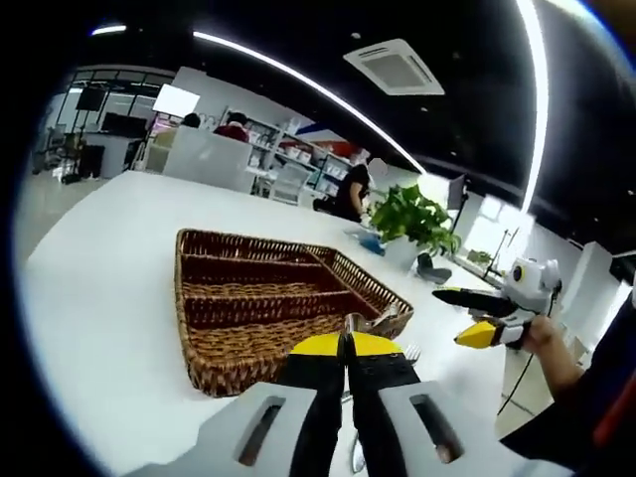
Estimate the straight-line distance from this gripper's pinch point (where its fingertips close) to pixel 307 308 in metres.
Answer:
0.163

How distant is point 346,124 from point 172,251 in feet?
15.918

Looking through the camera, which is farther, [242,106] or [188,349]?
[242,106]

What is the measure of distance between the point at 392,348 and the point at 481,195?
18.269 ft

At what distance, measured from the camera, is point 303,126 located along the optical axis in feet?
13.063

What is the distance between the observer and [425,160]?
174.94 inches

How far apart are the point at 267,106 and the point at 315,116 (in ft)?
3.574

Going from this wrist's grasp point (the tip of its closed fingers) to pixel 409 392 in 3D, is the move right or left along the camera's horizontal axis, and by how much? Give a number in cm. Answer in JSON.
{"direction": "right", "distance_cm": 2.5}

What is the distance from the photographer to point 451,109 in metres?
2.132

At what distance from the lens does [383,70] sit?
168.6cm

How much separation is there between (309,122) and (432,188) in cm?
332.1

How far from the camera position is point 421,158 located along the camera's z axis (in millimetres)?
4491

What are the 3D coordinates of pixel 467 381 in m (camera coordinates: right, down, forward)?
(0.224, 0.235, 0.256)

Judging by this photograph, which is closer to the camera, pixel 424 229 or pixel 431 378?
pixel 431 378

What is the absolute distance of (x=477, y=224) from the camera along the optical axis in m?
4.242

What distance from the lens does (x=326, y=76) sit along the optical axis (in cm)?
244.1

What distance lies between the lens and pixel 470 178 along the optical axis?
13.249 feet

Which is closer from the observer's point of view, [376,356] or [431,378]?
[376,356]

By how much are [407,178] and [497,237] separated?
9.057 feet

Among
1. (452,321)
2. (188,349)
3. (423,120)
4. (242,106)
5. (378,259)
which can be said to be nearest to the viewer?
(188,349)

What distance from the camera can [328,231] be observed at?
2.907 feet

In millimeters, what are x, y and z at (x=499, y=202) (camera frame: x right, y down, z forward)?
(3857, -1031, 3868)

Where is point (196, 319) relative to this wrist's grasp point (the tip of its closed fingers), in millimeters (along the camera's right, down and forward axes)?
(-146, 27, 50)

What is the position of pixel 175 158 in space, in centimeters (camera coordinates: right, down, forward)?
(-73.6, -39.3, 67.9)

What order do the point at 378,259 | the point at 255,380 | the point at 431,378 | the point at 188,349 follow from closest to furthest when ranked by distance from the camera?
the point at 188,349 < the point at 255,380 < the point at 431,378 < the point at 378,259

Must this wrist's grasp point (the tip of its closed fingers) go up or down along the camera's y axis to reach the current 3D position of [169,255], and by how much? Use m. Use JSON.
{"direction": "up", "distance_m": 0.033}

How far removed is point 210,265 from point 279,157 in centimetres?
409.3
